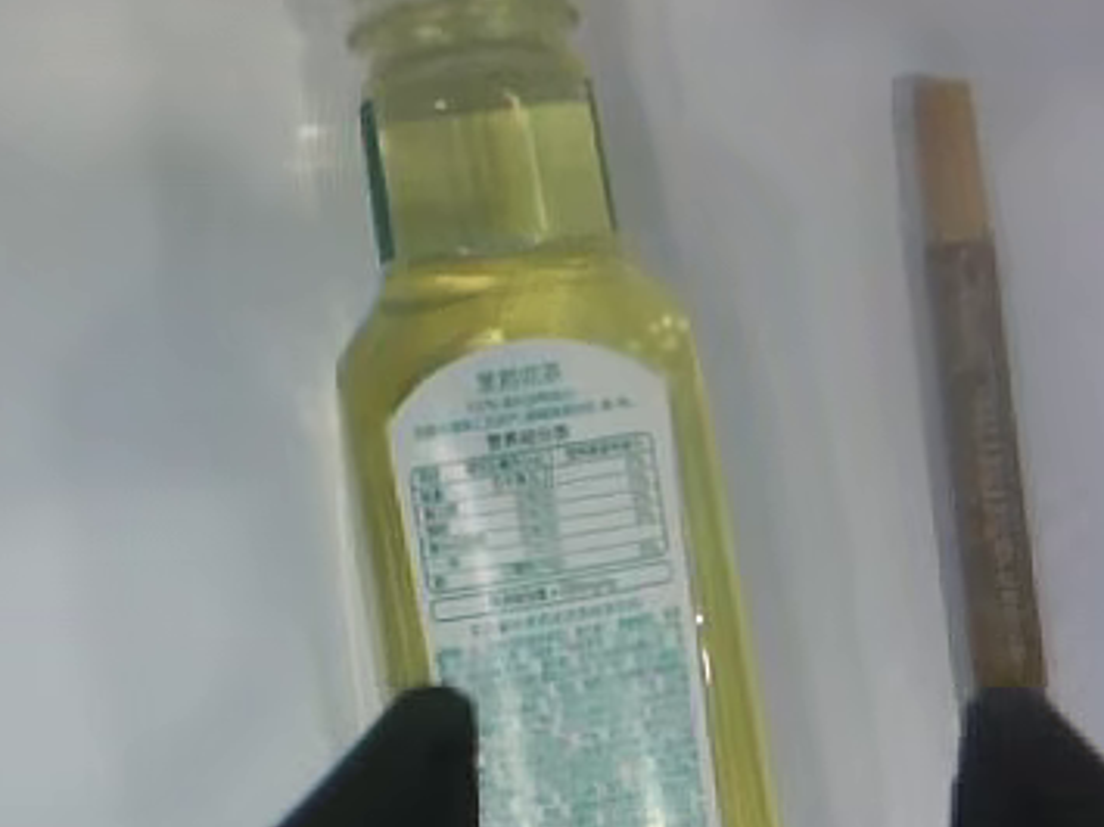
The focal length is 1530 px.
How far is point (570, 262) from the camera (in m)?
0.242
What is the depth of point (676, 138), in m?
0.298
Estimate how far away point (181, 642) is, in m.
0.282
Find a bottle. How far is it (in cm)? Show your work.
Position in the image: (545, 595)
Edge pixels: (357, 558), (722, 497)
Span in the image = √((722 − 357)² + (558 − 497)²) = 370 px
True span ≈ 5.7 cm
Depth = focal length × true span / span in the image = 1530 × 5.7 / 370 = 23.6 cm
